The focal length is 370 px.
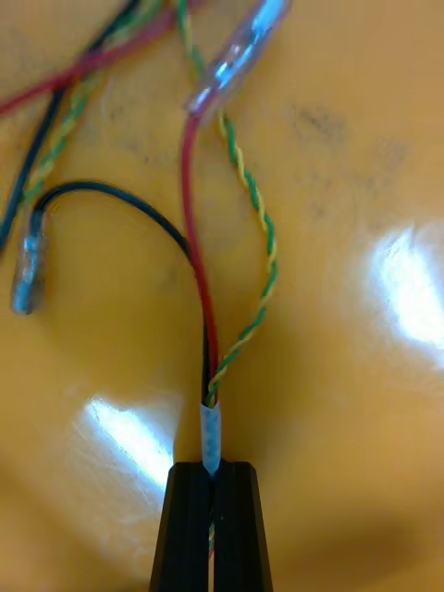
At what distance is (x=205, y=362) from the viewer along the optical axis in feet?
0.289

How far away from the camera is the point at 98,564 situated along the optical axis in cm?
11.8

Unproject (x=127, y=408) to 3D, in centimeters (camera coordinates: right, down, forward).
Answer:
(-2.2, 2.9, 9.3)

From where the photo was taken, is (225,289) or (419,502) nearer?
(225,289)

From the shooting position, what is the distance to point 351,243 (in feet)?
0.251

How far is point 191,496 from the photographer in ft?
0.297

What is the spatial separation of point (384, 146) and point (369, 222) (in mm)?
15

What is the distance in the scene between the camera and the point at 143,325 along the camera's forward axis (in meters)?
0.084

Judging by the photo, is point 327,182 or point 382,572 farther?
point 382,572

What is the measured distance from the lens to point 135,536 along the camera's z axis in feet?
0.370

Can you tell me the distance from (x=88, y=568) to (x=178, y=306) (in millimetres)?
100

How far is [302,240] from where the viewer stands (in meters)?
0.076

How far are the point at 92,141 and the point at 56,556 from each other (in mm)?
126

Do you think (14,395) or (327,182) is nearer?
(327,182)

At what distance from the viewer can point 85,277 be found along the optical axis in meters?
0.080

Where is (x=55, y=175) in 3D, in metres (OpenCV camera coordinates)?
(-0.031, -0.024, 0.071)

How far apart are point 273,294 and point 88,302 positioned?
1.63 inches
